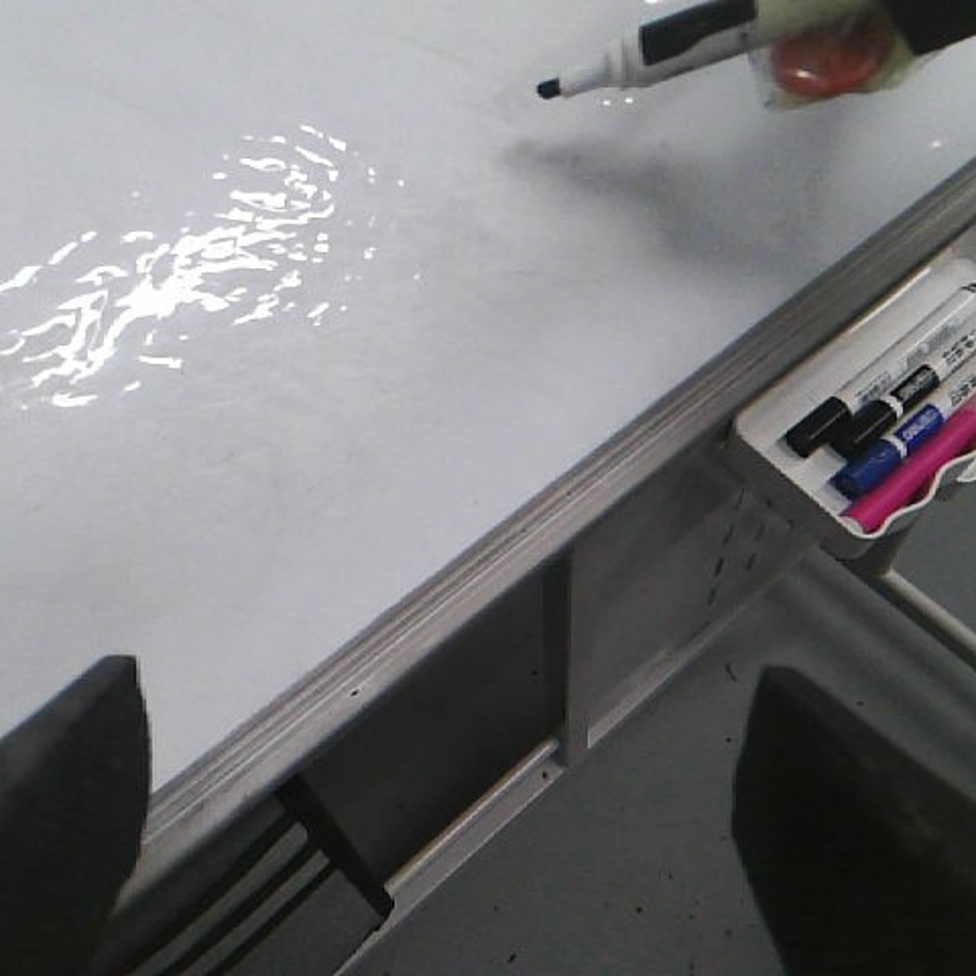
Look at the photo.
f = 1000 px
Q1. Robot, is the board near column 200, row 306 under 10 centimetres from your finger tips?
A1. nope

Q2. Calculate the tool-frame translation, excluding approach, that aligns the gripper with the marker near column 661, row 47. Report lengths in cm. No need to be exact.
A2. 6 centimetres to the right and 8 centimetres up

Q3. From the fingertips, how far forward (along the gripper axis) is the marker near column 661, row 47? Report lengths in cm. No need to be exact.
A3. about 17 centimetres

